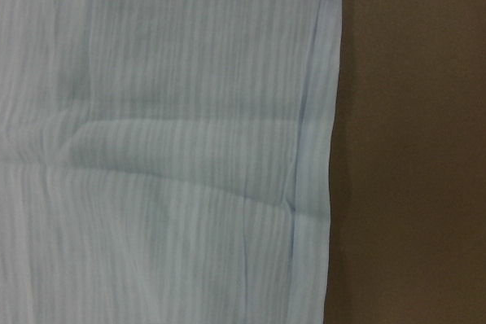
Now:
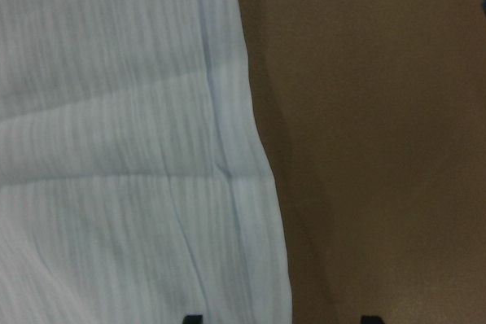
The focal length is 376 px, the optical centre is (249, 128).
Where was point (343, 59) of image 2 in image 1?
[409, 139]
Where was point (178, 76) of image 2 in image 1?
[274, 120]
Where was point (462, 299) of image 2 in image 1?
out of view
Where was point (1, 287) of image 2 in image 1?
[83, 252]
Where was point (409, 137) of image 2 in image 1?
[448, 217]
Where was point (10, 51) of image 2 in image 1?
[148, 68]
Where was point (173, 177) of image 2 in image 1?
[248, 199]
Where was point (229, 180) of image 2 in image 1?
[293, 213]
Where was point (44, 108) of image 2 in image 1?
[162, 118]
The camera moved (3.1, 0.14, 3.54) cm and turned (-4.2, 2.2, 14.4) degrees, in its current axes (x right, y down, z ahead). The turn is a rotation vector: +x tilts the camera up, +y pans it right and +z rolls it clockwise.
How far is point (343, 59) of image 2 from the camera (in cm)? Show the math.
In image 1: (409, 139)
Lens distortion: small
Without the rotation = (409, 139) rotated by (4.2, -2.2, -14.4) degrees = (387, 74)
Shift in x = 387 - 343 = 44 px
Pixels from centre = 387 - 249 = 138 px
Depth = (focal length * move right - pixels from centre * move ahead) / shift = (376 * 3.1 - 138 * 3.54) / 44 = (1165.6 - 488.52) / 44 = 677.08 / 44 = 15.4 cm
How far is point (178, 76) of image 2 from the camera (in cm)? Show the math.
In image 1: (274, 120)
Lens distortion: small
Without the rotation = (274, 120) rotated by (4.2, -2.2, -14.4) degrees = (254, 88)
Shift in x = 254 - 178 = 76 px
Pixels from centre = 254 - 249 = 5 px
Depth = (focal length * move right - pixels from centre * move ahead) / shift = (376 * 3.1 - 5 * 3.54) / 76 = (1165.6 - 17.7) / 76 = 1147.9 / 76 = 15.1 cm
